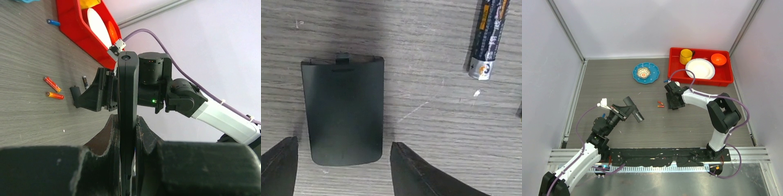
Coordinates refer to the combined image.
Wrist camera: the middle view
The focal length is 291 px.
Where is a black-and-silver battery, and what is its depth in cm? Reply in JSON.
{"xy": [489, 27], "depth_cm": 12.3}
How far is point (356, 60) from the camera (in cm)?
13.5
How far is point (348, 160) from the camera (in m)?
0.154
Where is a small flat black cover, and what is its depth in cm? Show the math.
Location: (343, 109)
Opposite edges: (305, 109), (383, 109)
Size in the image = 383 - 305 = 78 px
Real size ≈ 3.8 cm
Distance from the camera = focal length × real size / size in the image = 291 × 3.8 / 78 = 14.2 cm
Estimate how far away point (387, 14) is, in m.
0.126
